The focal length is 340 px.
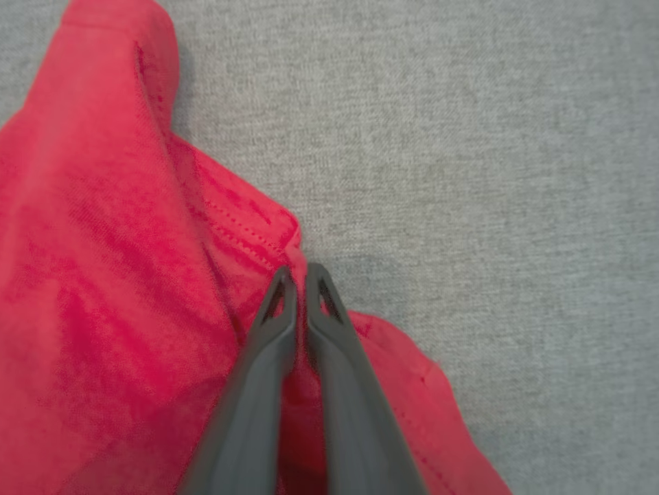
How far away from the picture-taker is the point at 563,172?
11.6 cm

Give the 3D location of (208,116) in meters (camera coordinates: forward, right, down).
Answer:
(0.103, -0.038, -0.041)

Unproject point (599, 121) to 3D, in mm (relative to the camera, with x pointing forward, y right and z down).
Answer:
(119, 88, -41)

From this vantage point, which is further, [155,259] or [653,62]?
[653,62]

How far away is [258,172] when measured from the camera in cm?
10.4

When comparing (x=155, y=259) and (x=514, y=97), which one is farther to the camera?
(x=514, y=97)

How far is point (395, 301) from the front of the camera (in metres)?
0.110

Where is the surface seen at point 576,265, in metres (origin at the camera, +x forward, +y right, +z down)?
(0.117, 0.079, 0.006)

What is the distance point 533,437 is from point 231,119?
0.142 m

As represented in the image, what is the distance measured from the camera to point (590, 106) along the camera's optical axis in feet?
0.388

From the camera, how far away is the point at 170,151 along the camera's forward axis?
0.100 m

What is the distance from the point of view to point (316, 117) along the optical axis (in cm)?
10.7

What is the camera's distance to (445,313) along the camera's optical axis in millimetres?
112

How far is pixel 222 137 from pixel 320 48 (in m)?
0.043

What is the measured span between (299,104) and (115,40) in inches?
2.23

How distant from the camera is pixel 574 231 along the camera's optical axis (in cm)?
11.7

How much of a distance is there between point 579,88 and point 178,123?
13.1 centimetres

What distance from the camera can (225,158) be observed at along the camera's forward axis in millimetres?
103
